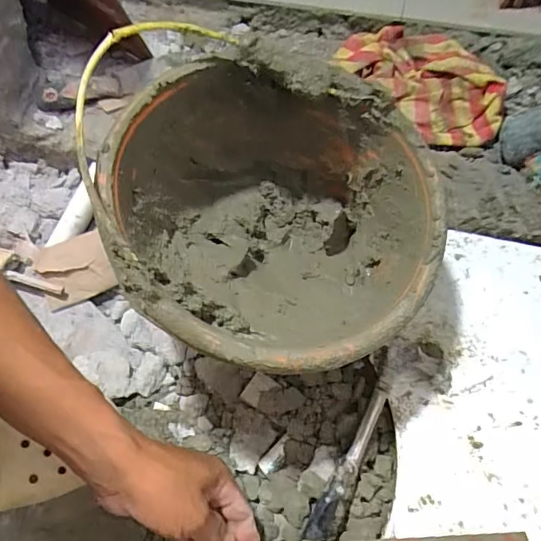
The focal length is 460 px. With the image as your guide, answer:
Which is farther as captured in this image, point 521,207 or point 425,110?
point 425,110

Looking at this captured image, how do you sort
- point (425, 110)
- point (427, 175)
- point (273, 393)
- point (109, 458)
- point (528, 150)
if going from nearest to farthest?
point (109, 458)
point (427, 175)
point (273, 393)
point (528, 150)
point (425, 110)

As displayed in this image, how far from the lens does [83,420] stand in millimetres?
327

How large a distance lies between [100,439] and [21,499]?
7.20 inches

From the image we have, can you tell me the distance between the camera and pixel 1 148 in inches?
25.08

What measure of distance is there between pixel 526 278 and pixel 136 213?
40.7 centimetres

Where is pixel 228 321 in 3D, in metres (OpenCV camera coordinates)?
(-0.035, 0.042, 0.384)

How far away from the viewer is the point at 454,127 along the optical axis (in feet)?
1.959

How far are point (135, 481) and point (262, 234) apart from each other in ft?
0.899

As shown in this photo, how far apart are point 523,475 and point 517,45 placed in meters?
0.548

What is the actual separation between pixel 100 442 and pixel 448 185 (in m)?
0.461

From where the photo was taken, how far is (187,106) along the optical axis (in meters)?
0.426

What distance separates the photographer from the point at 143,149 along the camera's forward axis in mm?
408

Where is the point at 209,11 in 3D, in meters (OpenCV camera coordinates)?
(-0.095, -0.403, 0.712)

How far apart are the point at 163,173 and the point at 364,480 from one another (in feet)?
1.107

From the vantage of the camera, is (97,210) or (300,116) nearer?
(97,210)

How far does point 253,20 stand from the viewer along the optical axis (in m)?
0.710

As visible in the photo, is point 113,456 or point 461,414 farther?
point 461,414

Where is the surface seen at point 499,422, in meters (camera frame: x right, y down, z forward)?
(0.209, 0.139, 0.427)

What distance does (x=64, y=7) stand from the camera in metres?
0.702

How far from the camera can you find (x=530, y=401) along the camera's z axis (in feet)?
1.424

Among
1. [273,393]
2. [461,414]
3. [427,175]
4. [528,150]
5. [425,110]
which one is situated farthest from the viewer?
[425,110]

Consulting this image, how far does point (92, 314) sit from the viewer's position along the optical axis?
559mm
